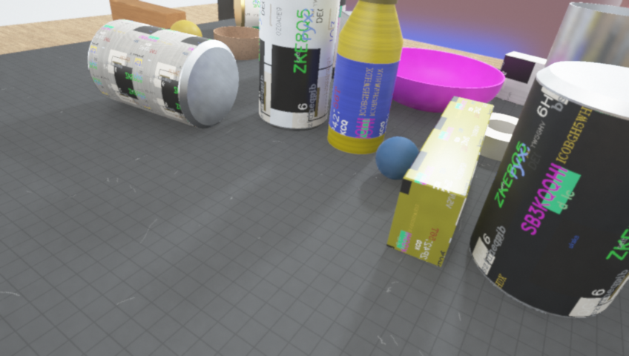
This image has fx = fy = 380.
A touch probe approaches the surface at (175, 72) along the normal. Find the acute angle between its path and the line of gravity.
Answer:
61 degrees
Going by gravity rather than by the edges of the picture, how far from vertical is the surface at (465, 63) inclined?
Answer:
6 degrees
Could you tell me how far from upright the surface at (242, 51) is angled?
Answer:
8 degrees
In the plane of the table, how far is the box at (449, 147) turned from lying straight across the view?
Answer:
63 degrees
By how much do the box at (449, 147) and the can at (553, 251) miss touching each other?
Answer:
11 mm
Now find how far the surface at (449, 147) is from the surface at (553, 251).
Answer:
83 mm
